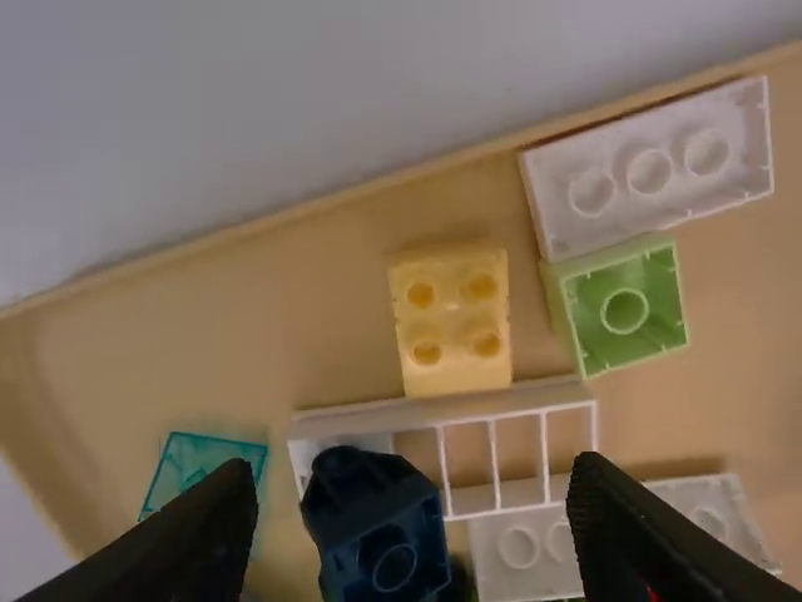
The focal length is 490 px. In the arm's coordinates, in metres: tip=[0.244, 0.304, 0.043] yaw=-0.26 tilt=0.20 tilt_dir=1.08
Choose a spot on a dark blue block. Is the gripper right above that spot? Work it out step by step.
Dark blue block: pixel (382, 527)
Spot straight below the gripper: (405, 379)
Error right in the picture ~ -0.007 m
Error up in the picture ~ -0.031 m
Picture right, in the arm's axes = (cos(yaw), sin(yaw)) = (cos(-0.26), sin(-0.26)) = (0.966, -0.257)
Picture up, in the arm's axes = (-sin(yaw), cos(yaw)) = (0.257, 0.966)
Move = error right * picture right + error up * picture up = -0.007 * (0.966, -0.257) + (-0.031) * (0.257, 0.966) = (-0.015, -0.028) m
Goal = tip + move = (0.244, 0.304) + (-0.015, -0.028) = (0.229, 0.276) m
Length of the move = sqrt((-0.015)**2 + (-0.028)**2) = 0.032 m
Lined up (within 0.02 m)? 0.032 >= 0.02, so no
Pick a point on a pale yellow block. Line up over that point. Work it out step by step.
Pale yellow block: pixel (454, 320)
Spot straight below the gripper: (405, 379)
Error right in the picture ~ 0.014 m
Error up in the picture ~ 0.019 m
Picture right, in the arm's axes = (cos(yaw), sin(yaw)) = (cos(-0.26), sin(-0.26)) = (0.966, -0.257)
Picture up, in the arm's axes = (-sin(yaw), cos(yaw)) = (0.257, 0.966)
Move = error right * picture right + error up * picture up = 0.014 * (0.966, -0.257) + 0.019 * (0.257, 0.966) = (0.018, 0.015) m
Goal = tip + move = (0.244, 0.304) + (0.018, 0.015) = (0.262, 0.319) m
Length of the move = sqrt(0.018**2 + 0.015**2) = 0.023 m
Lined up before the move (within 0.02 m)? 0.023 >= 0.02, so no
